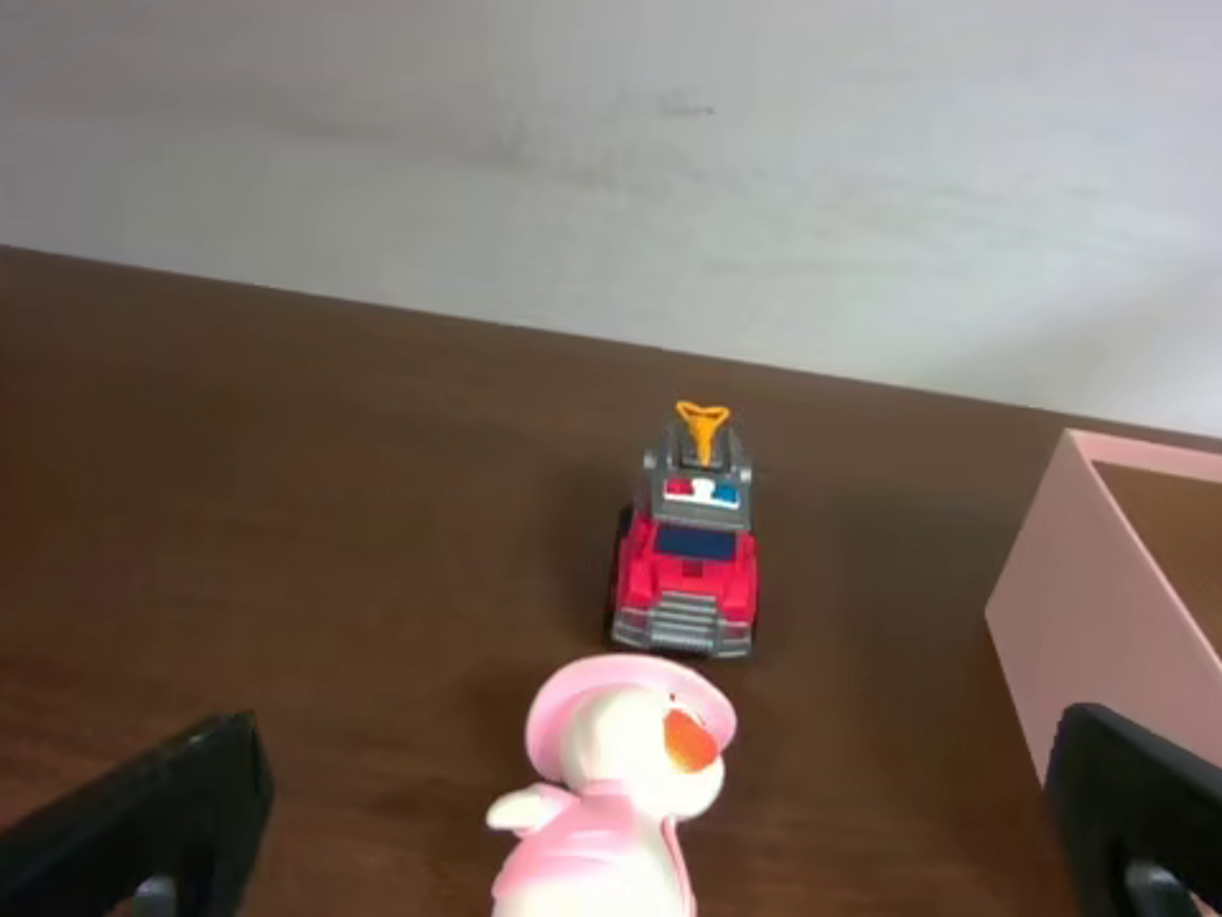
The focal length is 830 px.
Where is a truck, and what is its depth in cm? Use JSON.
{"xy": [681, 610], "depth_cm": 32.0}
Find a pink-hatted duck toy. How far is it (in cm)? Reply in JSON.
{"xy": [630, 722], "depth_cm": 23.9}
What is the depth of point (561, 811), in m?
0.23
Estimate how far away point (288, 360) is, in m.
0.53
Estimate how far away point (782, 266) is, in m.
0.58
